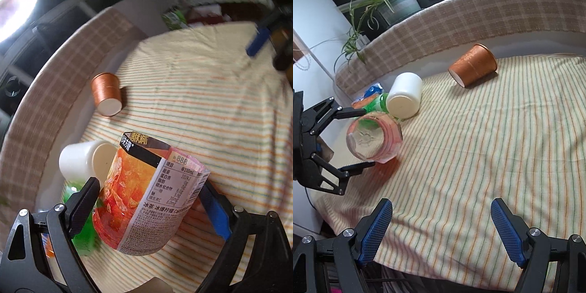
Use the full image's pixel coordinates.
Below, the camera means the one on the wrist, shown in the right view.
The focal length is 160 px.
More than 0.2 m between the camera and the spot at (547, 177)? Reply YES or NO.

NO

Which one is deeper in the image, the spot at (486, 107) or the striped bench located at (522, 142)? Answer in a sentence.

In this photo, of the striped bench located at (522, 142) and the spot at (486, 107), the more distant one is the spot at (486, 107).

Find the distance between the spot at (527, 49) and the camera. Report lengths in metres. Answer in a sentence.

From the viewpoint of this photo, the spot at (527, 49) is 0.29 m away.

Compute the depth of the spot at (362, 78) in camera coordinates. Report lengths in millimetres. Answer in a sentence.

The camera sees the spot at (362, 78) at a depth of 524 mm.

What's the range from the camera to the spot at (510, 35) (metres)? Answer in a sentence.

The range from the camera to the spot at (510, 35) is 0.28 m.

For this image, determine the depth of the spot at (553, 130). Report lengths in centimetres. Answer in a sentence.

From the viewpoint of this photo, the spot at (553, 130) is 16 cm away.

